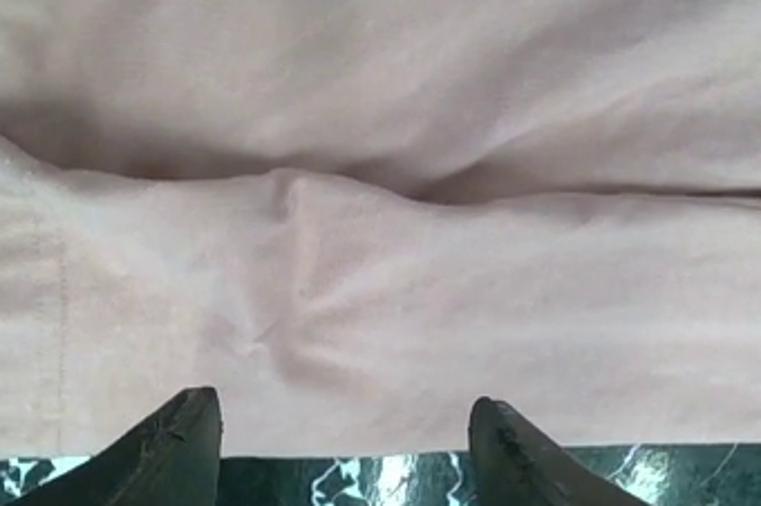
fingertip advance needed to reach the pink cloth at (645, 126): 109 mm
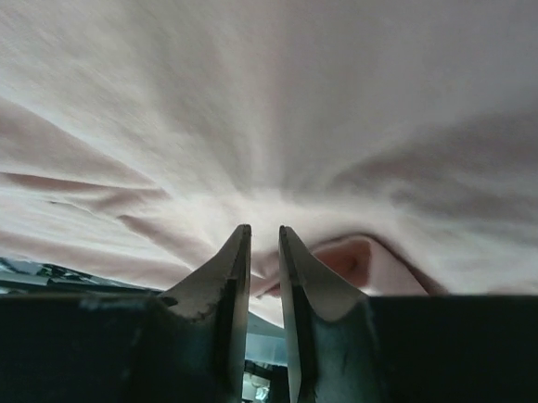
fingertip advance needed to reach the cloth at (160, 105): 10 mm
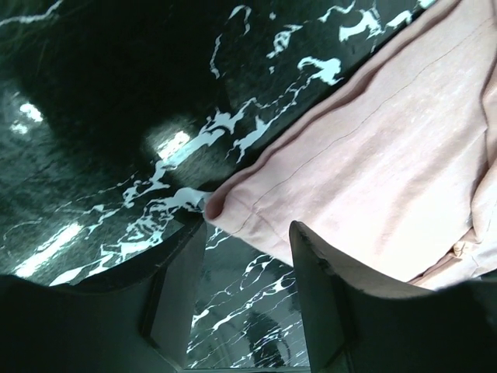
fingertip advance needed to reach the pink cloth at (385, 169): 44 mm
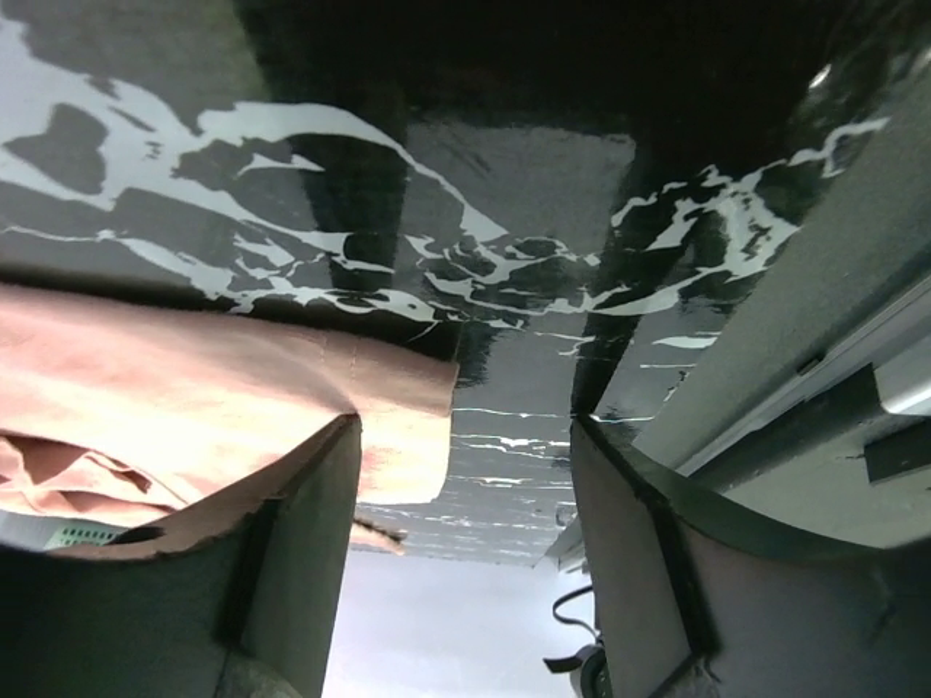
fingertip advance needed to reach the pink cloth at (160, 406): 8 mm
